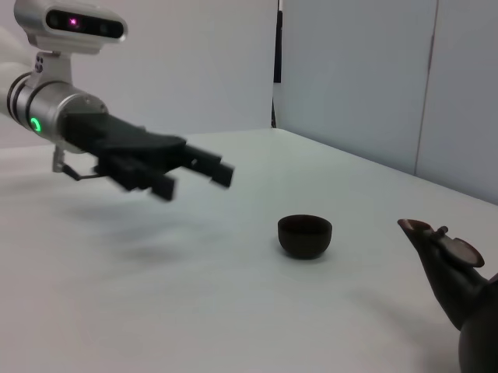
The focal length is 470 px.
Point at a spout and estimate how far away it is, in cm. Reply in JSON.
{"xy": [457, 285], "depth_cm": 26.8}
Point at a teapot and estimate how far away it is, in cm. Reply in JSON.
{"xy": [468, 297], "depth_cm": 26.3}
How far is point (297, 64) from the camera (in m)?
0.942
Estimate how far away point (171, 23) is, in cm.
84.8
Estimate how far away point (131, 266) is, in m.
0.413
